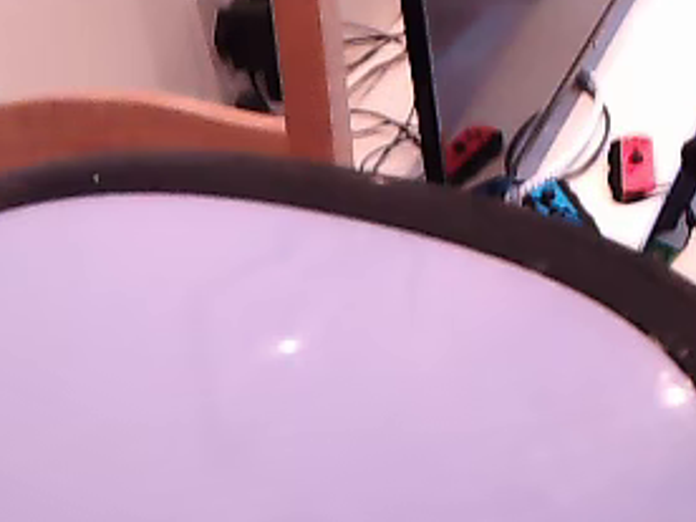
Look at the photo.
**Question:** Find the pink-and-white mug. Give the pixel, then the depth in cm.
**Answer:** Not found

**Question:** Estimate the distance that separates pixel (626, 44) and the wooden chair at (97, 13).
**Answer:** 55.7 centimeters

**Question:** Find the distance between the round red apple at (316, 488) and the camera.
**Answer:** No round red apple visible

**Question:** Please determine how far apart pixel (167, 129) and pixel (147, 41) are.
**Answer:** 41.8 centimeters

